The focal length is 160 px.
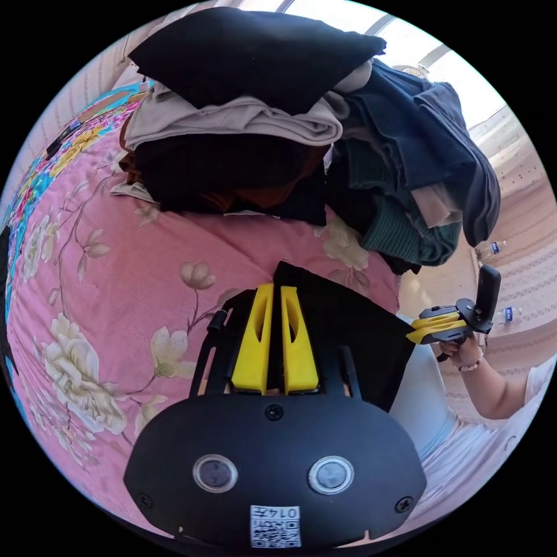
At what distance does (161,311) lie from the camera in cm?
14.0

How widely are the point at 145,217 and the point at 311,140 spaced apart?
205 millimetres

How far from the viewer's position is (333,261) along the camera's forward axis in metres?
0.218

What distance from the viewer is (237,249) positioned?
0.178m

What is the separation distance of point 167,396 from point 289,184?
0.836 feet

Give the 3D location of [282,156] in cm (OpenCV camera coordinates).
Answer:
(0.2, -11.6, 12.3)

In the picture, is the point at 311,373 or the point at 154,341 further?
the point at 154,341

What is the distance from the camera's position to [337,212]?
24.4 cm

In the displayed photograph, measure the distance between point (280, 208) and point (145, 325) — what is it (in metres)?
0.203

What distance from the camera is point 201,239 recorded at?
16.7cm

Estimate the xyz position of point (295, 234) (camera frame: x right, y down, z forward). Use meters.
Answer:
(0.020, -0.065, 0.207)

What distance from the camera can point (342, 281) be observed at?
21.4 cm

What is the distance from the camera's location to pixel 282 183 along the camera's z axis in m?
0.144

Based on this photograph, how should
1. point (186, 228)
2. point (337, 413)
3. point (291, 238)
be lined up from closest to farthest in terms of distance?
point (337, 413) < point (186, 228) < point (291, 238)

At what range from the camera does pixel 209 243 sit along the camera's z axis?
0.169 meters

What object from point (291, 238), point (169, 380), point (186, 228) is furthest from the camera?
point (291, 238)

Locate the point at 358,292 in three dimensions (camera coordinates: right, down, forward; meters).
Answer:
(0.114, 0.011, 0.221)

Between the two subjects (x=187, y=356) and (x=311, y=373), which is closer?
(x=311, y=373)

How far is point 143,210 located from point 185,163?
0.297ft

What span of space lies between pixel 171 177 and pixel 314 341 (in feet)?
0.677

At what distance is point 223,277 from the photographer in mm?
165

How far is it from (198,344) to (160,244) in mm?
119

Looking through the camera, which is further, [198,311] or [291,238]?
[291,238]
